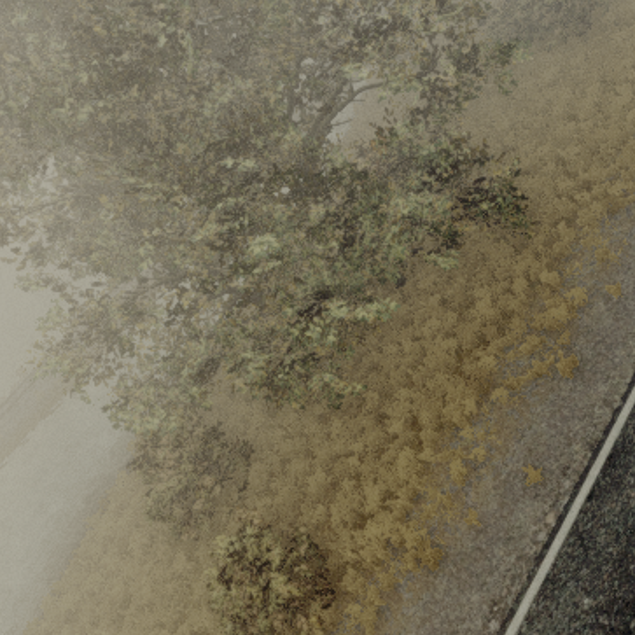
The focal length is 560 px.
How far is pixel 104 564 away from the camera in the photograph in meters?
18.9

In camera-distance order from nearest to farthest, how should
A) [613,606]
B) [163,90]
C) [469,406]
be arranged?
1. [613,606]
2. [163,90]
3. [469,406]

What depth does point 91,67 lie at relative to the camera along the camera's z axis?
395 inches

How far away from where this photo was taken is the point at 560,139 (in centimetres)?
1752

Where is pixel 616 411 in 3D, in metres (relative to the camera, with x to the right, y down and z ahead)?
(6.14, 1.90, 11.11)

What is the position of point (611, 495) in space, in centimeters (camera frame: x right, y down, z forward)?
(544, 325, 1010)

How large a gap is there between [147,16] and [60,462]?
22.4 m

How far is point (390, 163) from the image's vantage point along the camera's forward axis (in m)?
18.8

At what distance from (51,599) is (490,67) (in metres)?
21.1

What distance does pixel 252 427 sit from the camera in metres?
18.3

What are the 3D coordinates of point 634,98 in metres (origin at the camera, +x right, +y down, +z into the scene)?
(10.46, -7.22, 17.27)

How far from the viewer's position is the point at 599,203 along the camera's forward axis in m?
14.8

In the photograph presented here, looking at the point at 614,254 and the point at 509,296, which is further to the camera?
the point at 509,296

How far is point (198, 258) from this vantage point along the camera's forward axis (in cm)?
1276

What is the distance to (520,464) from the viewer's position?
11.9 metres

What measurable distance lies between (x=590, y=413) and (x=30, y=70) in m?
12.8

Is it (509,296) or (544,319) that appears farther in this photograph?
(509,296)

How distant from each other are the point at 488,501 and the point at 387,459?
2.99 m

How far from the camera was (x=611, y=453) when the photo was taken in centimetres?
1058

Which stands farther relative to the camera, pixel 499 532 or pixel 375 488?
pixel 375 488

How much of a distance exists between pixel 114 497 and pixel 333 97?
16.0 metres

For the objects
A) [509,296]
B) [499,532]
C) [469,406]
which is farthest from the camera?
[509,296]

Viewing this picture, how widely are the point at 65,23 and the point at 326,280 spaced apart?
7.66 m
